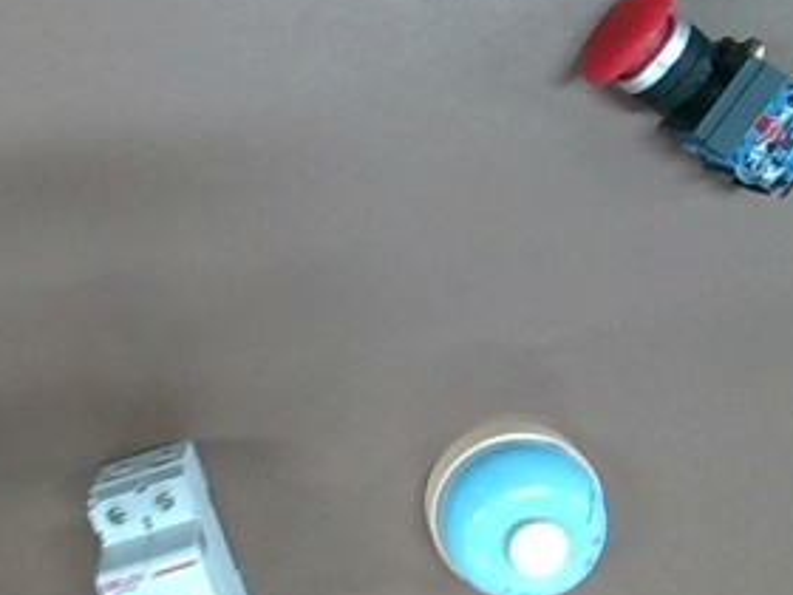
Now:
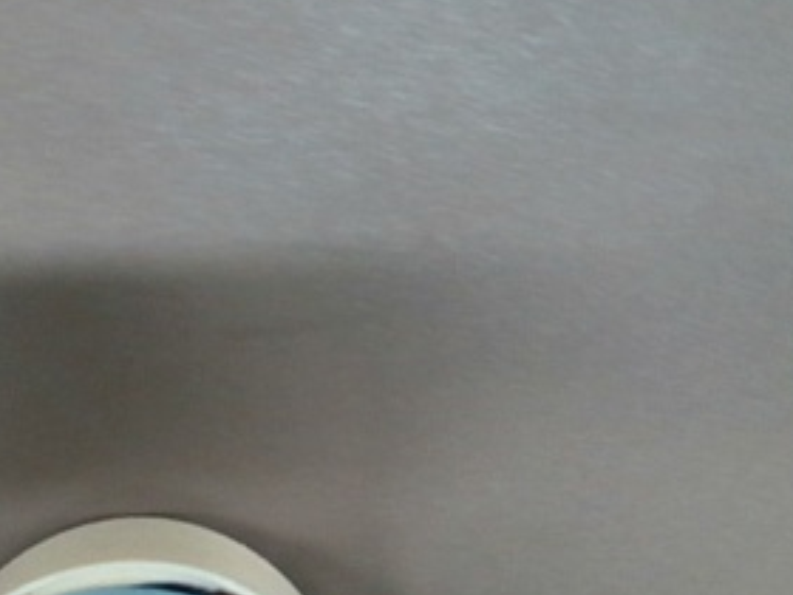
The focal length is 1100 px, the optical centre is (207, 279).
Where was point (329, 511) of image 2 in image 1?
[563, 415]
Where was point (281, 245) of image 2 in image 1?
[545, 321]
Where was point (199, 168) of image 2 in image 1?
[514, 296]
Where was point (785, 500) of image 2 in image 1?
[733, 402]
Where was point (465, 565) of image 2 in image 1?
[614, 431]
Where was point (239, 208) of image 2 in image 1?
[529, 309]
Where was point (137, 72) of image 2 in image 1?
[491, 263]
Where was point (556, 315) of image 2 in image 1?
[647, 341]
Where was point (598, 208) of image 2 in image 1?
[662, 301]
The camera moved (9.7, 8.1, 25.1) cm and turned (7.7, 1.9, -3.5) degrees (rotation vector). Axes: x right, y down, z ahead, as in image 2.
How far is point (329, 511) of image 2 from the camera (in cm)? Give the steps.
Match in image 1: (563, 415)
Lens distortion: small
With the camera's turn undone = (563, 415) rotated by (-7.7, -1.9, 3.5) degrees = (519, 587)
Parallax in x = 519 - 329 = 190 px
Pixels from centre = 519 - 207 = 312 px
Depth = (focal length * move right - pixels from centre * move ahead) / parallax = (1100 * 9.7 - 312 * 25.1) / 190 = (10670 - 7831.2) / 190 = 2838.8 / 190 = 14.9 cm
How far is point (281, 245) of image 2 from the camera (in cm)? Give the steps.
Match in image 1: (545, 321)
Lens distortion: small
With the camera's turn undone = (545, 321) rotated by (-7.7, -1.9, 3.5) degrees = (503, 489)
Parallax in y = 489 - 245 = 244 px
Pixels from centre = 489 - 279 = 210 px
Depth = (focal length * move down - pixels from centre * move ahead) / parallax = (1100 * 8.1 - 210 * 25.1) / 244 = (8910 - 5271) / 244 = 3639 / 244 = 14.9 cm
